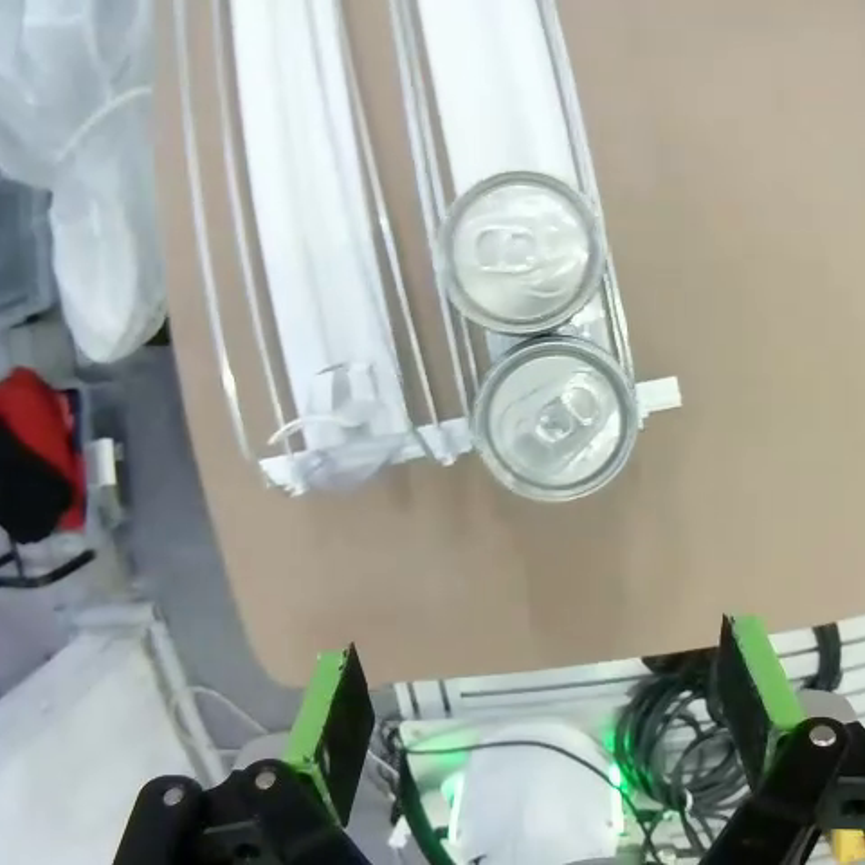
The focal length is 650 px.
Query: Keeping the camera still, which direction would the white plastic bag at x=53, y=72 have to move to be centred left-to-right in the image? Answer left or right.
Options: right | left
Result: right
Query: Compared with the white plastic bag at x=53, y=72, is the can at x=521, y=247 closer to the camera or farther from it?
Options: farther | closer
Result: closer
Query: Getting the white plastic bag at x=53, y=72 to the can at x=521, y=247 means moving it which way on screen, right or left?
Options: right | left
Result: right
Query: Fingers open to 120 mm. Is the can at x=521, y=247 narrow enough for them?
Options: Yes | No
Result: Yes
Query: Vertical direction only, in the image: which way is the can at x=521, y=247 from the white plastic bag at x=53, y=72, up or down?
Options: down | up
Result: down
